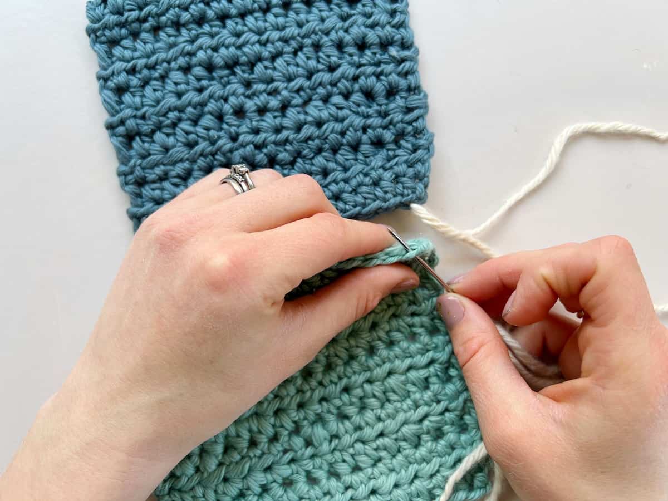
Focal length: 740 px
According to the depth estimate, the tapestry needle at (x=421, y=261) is 0.283 m from the camera.
